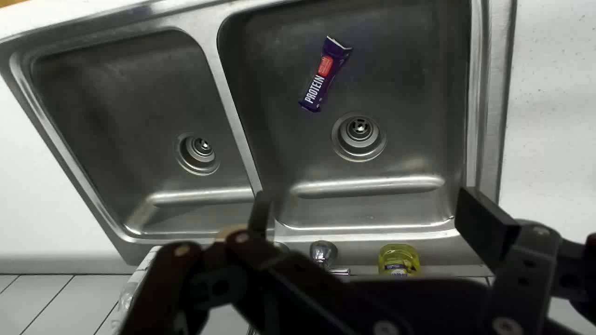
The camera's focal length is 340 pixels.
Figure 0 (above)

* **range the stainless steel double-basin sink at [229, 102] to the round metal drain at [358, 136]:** 27 centimeters
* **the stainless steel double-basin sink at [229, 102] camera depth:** 56 centimeters
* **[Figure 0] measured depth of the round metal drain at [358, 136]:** 68 centimeters
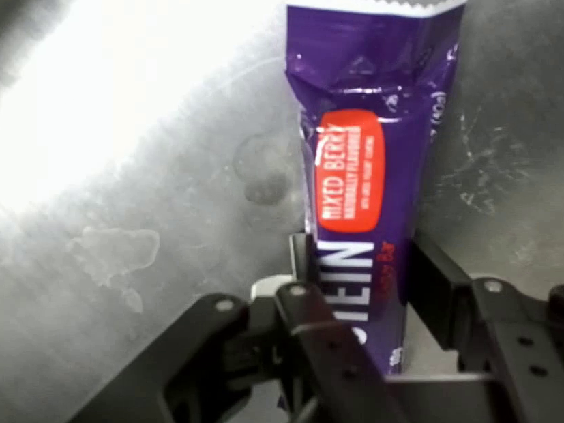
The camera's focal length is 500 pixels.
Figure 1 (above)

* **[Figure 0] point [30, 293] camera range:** 92 centimeters
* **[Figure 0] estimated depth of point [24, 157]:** 75 centimeters
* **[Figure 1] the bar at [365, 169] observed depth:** 14 centimeters
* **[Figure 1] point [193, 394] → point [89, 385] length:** 12 centimeters
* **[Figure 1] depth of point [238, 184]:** 17 centimeters
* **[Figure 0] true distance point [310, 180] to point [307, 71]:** 24 centimeters
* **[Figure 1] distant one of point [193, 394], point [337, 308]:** point [337, 308]
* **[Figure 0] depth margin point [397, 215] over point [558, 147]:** 13 centimeters
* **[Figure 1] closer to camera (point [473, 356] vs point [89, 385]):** point [473, 356]
